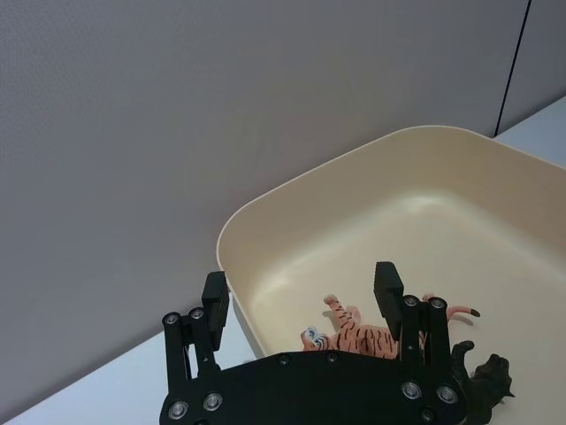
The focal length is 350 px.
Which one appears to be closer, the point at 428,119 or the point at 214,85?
the point at 214,85

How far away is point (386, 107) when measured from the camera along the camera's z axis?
0.980 feet

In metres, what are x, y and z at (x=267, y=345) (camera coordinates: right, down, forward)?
(-0.011, 0.095, 0.250)

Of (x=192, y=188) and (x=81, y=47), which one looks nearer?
(x=81, y=47)

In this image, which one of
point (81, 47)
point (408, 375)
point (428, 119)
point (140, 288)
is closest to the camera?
point (408, 375)

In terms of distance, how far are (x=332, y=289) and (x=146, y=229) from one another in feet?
0.489

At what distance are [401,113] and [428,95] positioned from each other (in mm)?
35

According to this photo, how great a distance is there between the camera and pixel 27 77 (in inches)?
5.93

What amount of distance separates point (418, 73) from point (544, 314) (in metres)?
0.215

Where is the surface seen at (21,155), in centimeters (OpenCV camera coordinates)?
(-12.6, -2.8, 16.6)

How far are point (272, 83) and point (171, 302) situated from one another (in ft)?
0.608

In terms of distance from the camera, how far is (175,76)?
0.610 feet

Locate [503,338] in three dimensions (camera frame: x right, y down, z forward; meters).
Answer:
(0.159, 0.089, 0.248)

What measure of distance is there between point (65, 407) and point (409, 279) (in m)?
0.267

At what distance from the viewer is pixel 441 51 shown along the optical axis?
11.65 inches

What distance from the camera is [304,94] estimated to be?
241 mm

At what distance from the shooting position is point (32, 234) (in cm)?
19.0

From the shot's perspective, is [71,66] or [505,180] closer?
[71,66]

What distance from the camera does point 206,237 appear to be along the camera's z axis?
266 millimetres

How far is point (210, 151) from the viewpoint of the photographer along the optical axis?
0.741 ft

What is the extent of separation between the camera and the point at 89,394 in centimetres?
23.7

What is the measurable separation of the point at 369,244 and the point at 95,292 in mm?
221

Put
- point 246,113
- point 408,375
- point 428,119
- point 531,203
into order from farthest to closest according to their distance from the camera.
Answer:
point 428,119
point 531,203
point 246,113
point 408,375
